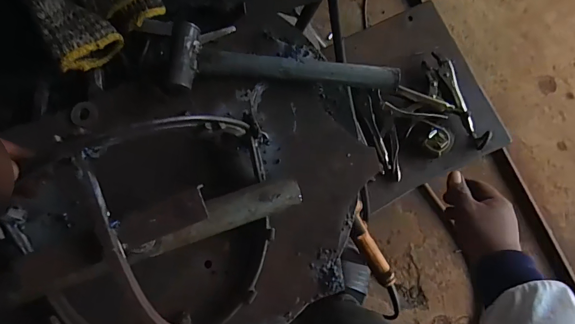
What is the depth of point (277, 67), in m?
0.402
